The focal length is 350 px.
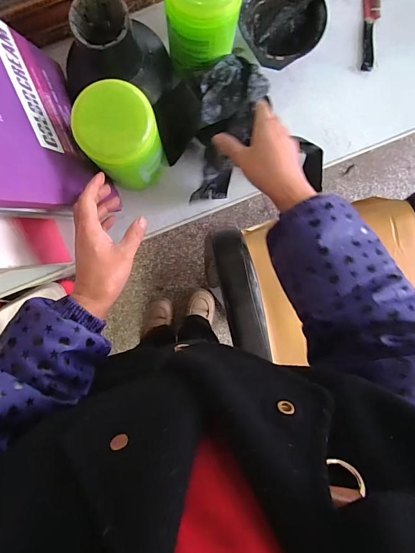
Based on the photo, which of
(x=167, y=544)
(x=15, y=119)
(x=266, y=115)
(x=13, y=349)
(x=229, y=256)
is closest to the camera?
(x=167, y=544)

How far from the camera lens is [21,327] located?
1.022ft

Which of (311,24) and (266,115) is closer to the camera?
(266,115)

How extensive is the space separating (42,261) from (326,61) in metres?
0.519

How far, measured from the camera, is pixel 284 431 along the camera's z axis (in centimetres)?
21.7

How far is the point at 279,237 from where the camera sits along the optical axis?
365mm

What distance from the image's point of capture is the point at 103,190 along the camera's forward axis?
1.341ft

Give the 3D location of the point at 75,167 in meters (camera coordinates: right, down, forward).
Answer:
(-0.169, -0.140, 0.433)

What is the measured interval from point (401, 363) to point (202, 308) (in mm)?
961

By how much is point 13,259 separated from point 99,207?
0.109 m

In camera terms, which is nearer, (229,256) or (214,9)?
(214,9)

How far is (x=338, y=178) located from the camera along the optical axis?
1277 millimetres

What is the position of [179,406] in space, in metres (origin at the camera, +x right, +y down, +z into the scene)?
(-0.018, 0.082, 0.224)

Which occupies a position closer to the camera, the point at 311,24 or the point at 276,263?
the point at 276,263

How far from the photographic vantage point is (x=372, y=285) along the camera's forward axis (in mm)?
335

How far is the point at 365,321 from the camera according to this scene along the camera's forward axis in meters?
0.321

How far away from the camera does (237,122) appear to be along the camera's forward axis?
44.5 cm

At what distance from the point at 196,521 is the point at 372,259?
262 millimetres

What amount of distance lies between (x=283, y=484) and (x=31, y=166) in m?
0.349

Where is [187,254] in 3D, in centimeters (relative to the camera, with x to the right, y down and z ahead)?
(-7.4, -8.5, 127.7)

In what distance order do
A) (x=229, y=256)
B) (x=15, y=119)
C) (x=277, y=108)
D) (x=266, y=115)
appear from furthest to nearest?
(x=229, y=256), (x=277, y=108), (x=266, y=115), (x=15, y=119)

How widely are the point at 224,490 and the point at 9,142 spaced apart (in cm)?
34.7

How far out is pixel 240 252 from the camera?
0.617 metres
